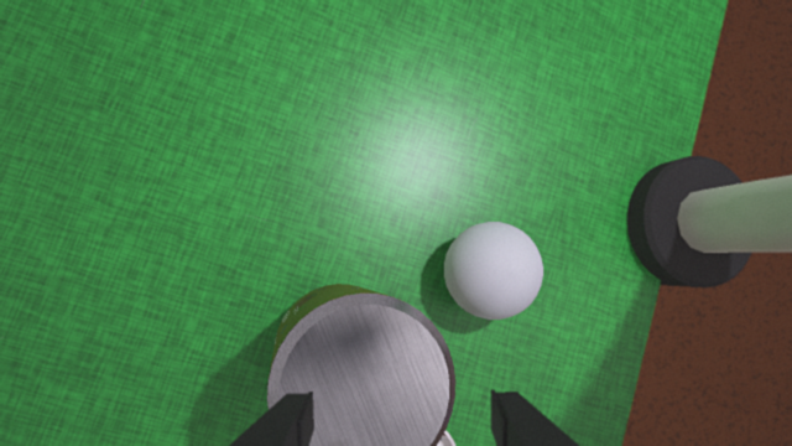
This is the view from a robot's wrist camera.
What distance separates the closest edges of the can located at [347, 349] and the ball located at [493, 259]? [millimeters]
Approx. 33 millimetres.
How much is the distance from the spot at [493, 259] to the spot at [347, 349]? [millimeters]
Approx. 107 millimetres.
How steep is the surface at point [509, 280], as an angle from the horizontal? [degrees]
Approx. 12°.
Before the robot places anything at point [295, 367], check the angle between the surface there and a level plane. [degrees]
Approx. 0°.
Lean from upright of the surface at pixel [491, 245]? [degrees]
Approx. 53°.
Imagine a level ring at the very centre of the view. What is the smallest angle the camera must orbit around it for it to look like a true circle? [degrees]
Approx. 13°.
